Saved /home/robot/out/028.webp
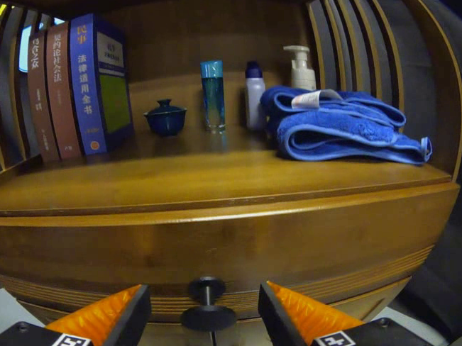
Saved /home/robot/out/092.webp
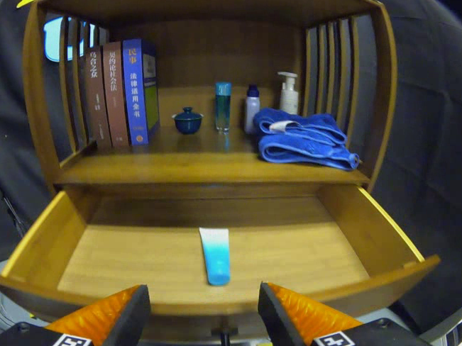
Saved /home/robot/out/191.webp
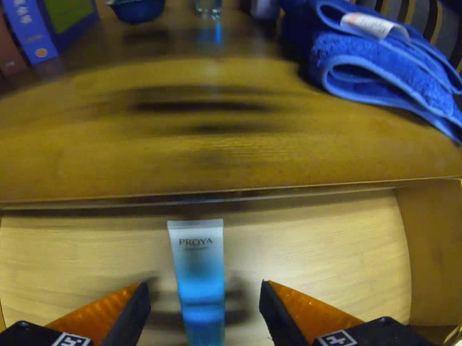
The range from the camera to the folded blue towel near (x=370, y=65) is 11.5 cm.
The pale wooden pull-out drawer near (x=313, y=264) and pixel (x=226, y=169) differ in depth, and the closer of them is pixel (x=226, y=169).
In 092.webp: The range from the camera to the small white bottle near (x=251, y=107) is 53.3 cm.
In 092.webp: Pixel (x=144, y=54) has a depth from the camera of 39.7 cm.
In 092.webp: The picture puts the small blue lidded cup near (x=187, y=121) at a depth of 51.0 cm.
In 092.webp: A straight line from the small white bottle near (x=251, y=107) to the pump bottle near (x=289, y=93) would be 10.7 cm long.
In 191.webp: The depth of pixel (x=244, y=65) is 16.1 cm.
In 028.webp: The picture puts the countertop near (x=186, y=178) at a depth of 17.2 cm.
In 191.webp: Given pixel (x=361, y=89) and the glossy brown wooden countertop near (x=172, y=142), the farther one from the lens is pixel (x=361, y=89).
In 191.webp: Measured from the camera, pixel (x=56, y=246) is 13.7 cm away.
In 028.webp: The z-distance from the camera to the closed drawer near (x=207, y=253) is 13.1 cm.
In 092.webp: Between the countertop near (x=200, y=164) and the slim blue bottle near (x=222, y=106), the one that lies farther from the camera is the slim blue bottle.
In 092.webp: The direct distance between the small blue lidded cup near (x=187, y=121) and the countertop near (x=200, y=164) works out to 17.8 cm.
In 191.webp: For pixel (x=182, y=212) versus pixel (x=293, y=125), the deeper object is pixel (x=182, y=212).
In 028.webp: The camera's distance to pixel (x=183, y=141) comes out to 32.2 cm.
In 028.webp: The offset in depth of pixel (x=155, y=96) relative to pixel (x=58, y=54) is 21.3 cm.
